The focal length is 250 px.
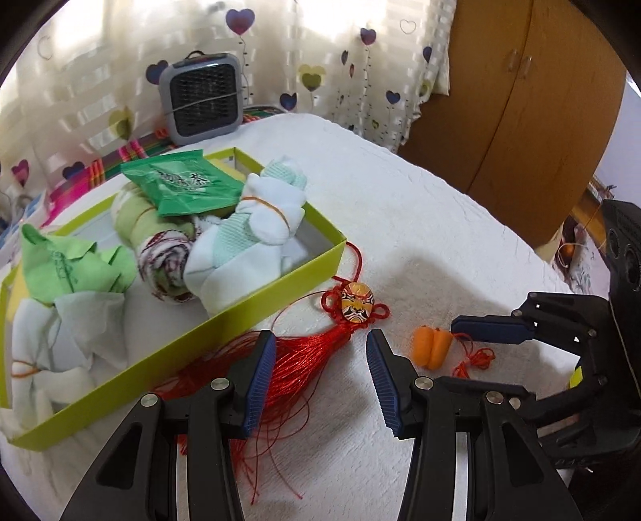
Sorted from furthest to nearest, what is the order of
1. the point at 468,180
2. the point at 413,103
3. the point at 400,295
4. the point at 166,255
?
the point at 468,180
the point at 413,103
the point at 400,295
the point at 166,255

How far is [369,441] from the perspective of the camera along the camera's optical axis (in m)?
0.106

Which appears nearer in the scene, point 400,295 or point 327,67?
point 400,295

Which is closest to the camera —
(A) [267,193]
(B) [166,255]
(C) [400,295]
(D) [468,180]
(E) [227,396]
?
(E) [227,396]

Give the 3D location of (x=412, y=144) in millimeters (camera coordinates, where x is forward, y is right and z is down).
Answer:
(831, 366, -503)

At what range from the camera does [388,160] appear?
29.3 centimetres

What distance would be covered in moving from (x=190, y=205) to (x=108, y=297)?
0.254 ft

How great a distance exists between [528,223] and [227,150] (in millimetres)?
982

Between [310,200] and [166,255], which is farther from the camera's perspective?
[310,200]

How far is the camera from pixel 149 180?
11.2cm

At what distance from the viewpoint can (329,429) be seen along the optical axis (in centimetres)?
10.9

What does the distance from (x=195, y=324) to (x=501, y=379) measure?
208mm

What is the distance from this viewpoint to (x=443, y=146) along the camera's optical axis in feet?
2.494

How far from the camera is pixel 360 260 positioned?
176mm

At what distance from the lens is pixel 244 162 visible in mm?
195

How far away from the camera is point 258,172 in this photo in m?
0.186

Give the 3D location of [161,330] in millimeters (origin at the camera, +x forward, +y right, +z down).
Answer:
(122, -94, 34)

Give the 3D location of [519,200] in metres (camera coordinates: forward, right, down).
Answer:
(0.648, 0.723, -0.262)

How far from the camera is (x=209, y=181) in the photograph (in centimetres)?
15.2

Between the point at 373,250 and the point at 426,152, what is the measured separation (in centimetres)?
85.9

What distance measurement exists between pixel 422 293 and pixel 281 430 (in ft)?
0.426

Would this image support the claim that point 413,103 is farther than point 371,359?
Yes

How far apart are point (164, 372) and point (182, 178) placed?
119 mm
